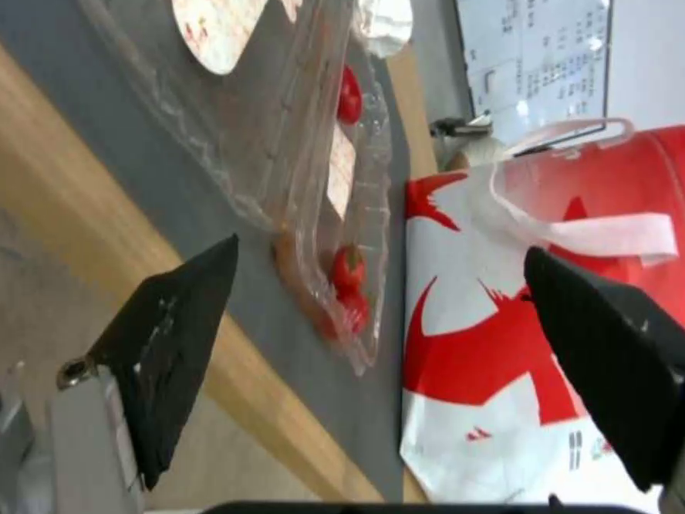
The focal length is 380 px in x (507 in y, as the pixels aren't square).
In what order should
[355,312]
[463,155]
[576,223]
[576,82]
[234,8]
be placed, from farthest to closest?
[576,82]
[463,155]
[576,223]
[355,312]
[234,8]

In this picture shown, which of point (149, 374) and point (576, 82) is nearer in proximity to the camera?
point (149, 374)

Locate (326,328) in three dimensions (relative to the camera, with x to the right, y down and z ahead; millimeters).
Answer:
(-10, 34, 245)

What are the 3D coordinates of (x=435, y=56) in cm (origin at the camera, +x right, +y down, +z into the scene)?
(83.8, -135.8, 335.6)

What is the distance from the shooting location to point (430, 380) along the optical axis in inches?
14.02

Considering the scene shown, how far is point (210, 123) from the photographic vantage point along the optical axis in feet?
0.524

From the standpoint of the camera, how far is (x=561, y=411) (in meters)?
0.306

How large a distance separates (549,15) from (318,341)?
3207mm

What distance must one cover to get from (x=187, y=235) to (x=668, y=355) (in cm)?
14.8

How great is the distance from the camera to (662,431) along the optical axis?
7.5 cm

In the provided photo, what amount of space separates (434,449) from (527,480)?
9.4 cm

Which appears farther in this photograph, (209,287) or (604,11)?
(604,11)

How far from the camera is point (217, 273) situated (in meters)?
0.107

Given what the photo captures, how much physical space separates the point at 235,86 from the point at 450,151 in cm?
244.6

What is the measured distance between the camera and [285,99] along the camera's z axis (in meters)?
0.220

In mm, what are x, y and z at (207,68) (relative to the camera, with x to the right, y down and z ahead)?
(-59, -62, 165)

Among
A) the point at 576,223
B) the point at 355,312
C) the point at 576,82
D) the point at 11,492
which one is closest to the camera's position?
the point at 11,492

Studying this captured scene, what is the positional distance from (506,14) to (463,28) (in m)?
0.312

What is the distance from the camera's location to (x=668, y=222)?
27.9 centimetres

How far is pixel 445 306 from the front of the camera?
14.78 inches

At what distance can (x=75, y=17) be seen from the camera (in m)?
0.113

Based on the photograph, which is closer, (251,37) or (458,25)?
(251,37)

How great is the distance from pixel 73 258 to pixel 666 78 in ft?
11.914
